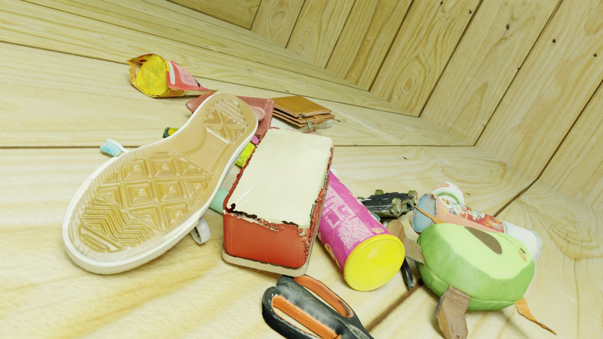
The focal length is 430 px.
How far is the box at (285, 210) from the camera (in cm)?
44.5
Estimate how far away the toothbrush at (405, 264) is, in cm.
58.9
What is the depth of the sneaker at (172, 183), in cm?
41.1
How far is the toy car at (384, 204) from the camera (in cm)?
68.2
